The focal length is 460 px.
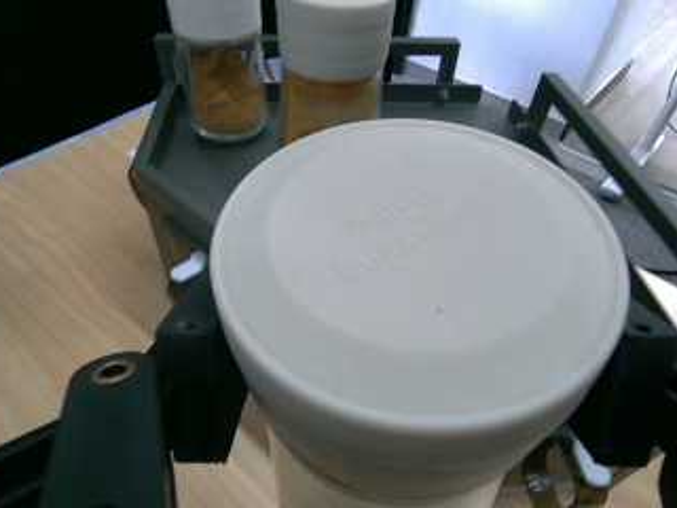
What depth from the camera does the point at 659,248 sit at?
4.797 ft

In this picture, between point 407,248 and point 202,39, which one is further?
point 202,39

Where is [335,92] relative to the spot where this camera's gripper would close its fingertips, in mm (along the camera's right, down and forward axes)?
(-13, -87, 116)

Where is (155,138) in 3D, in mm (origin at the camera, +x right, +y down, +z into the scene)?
(-128, -81, 326)

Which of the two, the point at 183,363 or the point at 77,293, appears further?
the point at 77,293

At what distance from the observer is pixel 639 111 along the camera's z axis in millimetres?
2035

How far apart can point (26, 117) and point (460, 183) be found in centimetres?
137.9

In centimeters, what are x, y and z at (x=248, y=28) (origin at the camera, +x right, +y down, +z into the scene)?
(-5.7, -14.3, 29.3)

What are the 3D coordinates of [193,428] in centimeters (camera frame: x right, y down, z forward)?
(-2.4, 2.9, 7.6)

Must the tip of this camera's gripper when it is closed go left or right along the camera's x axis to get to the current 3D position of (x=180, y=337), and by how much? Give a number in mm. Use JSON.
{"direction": "left", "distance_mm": 36}

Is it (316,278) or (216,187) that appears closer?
(316,278)

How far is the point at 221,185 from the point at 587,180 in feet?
5.675

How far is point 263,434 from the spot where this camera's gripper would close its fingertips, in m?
0.251

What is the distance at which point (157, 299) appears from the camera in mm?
406

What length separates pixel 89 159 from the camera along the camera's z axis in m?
0.547

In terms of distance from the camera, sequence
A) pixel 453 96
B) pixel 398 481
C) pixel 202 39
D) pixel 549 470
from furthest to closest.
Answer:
pixel 453 96, pixel 202 39, pixel 549 470, pixel 398 481

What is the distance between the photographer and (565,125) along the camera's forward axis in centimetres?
181.7

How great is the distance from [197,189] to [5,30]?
105.6 centimetres

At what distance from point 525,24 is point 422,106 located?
1658mm

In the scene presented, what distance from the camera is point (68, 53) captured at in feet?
3.772

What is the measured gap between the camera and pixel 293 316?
0.064 metres

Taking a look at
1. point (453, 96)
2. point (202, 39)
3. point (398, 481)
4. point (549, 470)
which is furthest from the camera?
point (453, 96)

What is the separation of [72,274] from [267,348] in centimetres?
43.2

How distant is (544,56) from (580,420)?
2.000m

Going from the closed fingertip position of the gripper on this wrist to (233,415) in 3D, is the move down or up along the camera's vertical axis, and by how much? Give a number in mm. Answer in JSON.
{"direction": "down", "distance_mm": 22}

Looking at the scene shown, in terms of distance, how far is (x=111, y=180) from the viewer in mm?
520

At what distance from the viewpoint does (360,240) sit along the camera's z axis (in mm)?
73
